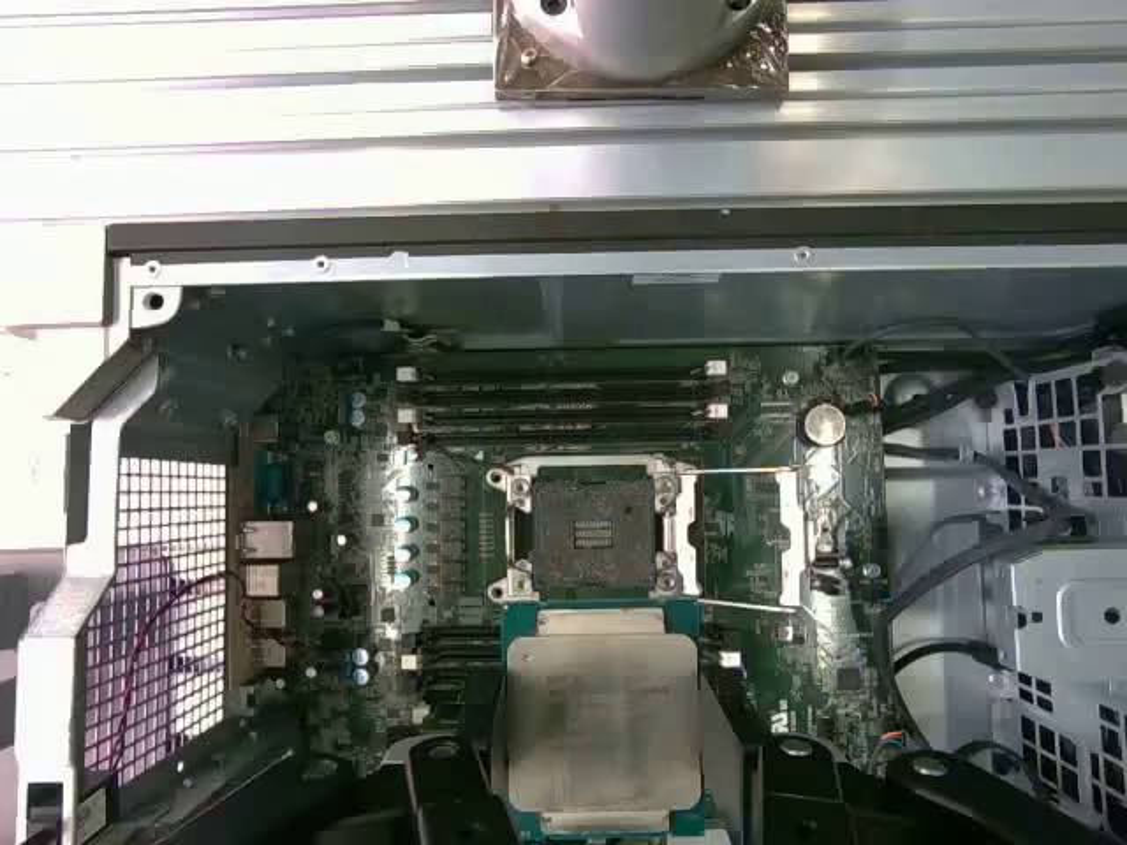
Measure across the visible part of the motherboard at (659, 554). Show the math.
True size ≈ 30.1 cm
Edge pixels: (244, 562), (884, 551)
Size in pixels = sqrt((884 - 244)^2 + (562 - 551)^2) = 640 px
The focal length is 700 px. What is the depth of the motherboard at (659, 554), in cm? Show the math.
Depth = focal length * true size / size in pixels = 700 * 30.1 / 640 = 32.9 cm
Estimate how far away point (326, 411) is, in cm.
34.8
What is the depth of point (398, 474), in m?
0.34
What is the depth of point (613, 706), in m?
0.16
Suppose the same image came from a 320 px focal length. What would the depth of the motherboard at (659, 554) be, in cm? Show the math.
Depth = focal length * true size / size in pixels = 320 * 30.1 / 640 = 15.1 cm
